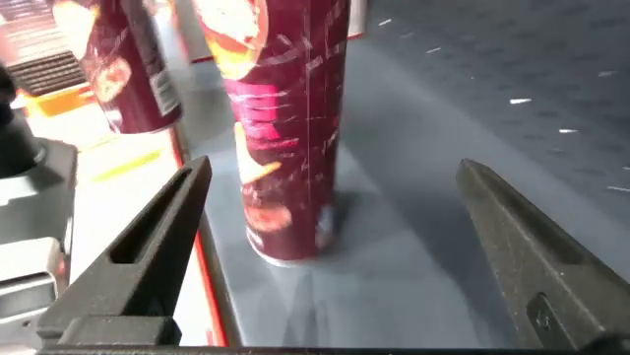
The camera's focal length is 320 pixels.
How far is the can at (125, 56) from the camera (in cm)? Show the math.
Actual span ≈ 6.1 cm
Edge pixels: (86, 77), (156, 40)
Span in pixels = √((156 - 86)² + (77 - 40)²) = 79 px
Depth = focal length · actual span / span in pixels = 320 · 6.1 / 79 = 24.7 cm
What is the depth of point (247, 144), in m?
0.165
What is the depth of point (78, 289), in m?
0.069
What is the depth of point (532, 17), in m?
0.272
